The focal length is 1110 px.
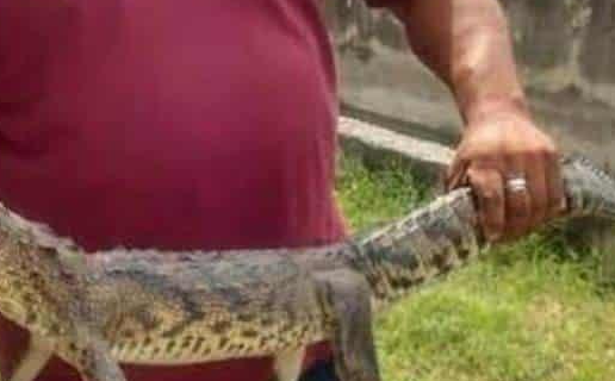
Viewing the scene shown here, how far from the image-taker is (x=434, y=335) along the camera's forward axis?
3.66 m

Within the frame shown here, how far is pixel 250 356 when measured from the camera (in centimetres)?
186

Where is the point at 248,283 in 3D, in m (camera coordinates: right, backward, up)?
(-0.09, -1.74, -0.14)

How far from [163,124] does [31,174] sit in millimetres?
230

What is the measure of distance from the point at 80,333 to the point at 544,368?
83.3 inches

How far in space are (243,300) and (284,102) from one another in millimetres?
319

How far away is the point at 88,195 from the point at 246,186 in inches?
10.0

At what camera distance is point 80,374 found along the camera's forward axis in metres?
1.76

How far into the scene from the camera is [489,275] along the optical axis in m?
4.13

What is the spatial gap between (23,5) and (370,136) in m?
3.61

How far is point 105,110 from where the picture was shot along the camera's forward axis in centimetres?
165

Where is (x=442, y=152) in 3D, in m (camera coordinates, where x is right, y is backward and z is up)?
(0.59, -4.97, 0.17)

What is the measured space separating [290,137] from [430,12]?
1.18ft

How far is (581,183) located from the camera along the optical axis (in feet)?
6.98

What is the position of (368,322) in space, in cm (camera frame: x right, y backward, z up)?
(10, -191, -22)

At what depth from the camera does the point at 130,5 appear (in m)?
1.62

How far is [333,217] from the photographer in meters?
2.03

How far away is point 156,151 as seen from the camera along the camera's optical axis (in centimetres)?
169
